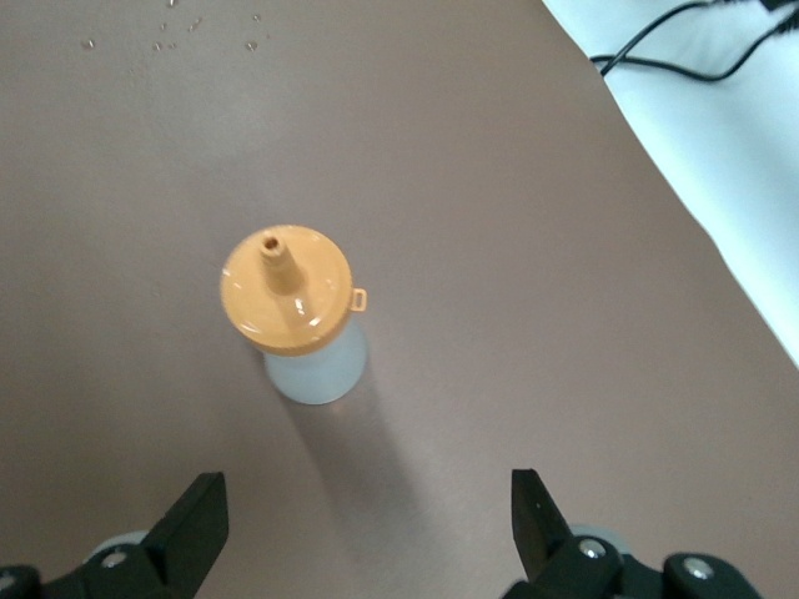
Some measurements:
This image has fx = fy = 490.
[request] The orange cap: how wide?
[reply] Edge to edge, the orange cap spans 5.2 centimeters.
[request] Let me know the depth of the orange cap.
[reply] From the look of it, the orange cap is 19.1 centimeters from the camera.
